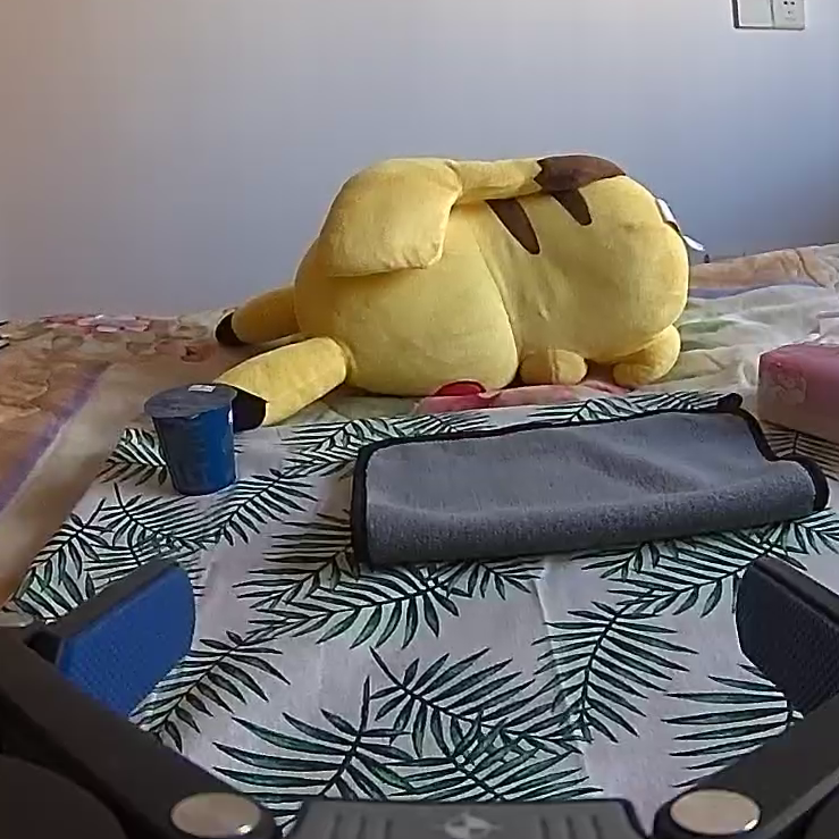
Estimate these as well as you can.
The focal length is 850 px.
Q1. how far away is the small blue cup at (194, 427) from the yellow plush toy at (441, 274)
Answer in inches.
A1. 11.3 in

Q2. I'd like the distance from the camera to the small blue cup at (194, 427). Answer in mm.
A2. 568 mm

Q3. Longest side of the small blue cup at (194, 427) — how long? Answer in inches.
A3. 3.1 in

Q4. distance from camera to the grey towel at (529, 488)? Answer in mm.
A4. 547 mm

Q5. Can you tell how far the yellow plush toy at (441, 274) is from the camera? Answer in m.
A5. 0.765 m

